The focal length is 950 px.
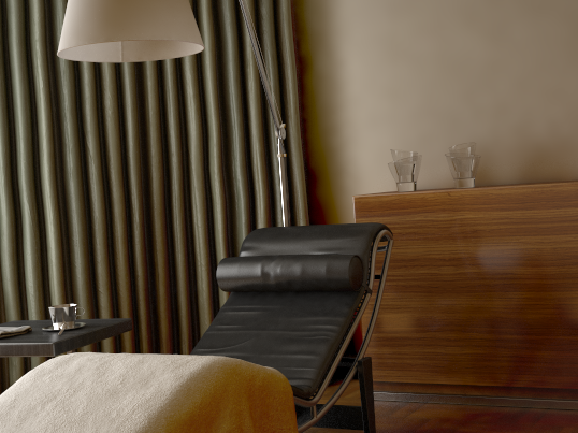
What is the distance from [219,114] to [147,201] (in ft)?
1.72

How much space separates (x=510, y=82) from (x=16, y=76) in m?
2.18

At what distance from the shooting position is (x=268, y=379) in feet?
9.02

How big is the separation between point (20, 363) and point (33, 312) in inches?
9.1

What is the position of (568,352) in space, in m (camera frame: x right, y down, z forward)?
(1.10, 0.54, 3.74)

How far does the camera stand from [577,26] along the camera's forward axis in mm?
4060

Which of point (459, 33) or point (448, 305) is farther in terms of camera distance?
point (459, 33)

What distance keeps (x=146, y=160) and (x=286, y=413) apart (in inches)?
75.2

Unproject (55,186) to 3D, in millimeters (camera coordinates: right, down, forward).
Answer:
(-1022, -133, 4172)

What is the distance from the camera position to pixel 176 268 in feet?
14.6

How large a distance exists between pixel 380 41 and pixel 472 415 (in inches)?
70.9

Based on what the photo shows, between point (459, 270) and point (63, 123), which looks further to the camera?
point (63, 123)

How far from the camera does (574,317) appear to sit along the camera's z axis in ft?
12.2

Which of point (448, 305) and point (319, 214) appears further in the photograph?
point (319, 214)

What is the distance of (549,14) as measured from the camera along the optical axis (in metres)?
4.12

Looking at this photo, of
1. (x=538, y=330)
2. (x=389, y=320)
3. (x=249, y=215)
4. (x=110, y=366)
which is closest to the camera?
(x=110, y=366)

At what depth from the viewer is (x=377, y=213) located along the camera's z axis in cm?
410

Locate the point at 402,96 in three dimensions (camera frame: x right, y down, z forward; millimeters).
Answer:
(538, -571, 4471)

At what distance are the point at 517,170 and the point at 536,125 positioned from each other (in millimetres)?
219

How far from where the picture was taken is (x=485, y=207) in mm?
3863

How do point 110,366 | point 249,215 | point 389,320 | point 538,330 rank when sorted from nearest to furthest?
point 110,366, point 538,330, point 389,320, point 249,215

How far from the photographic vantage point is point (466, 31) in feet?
14.1

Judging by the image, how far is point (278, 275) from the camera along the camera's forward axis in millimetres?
3464
